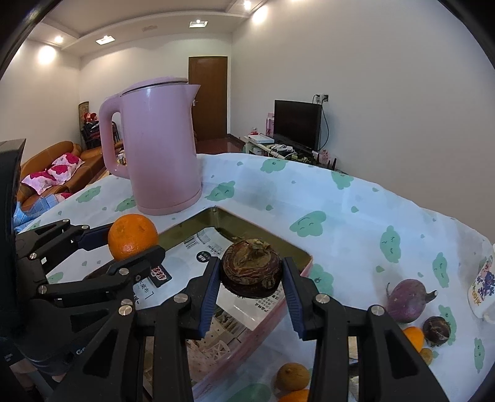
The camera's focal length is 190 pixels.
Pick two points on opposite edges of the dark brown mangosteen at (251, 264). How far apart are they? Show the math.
Physical span ≈ 3.6 cm
Edge pixels: (249, 298), (253, 238)
Span in the image = √((253 − 249)² + (298 − 238)²) = 60 px
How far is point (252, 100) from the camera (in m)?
2.73
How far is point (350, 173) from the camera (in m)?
1.39
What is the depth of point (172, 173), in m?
0.28
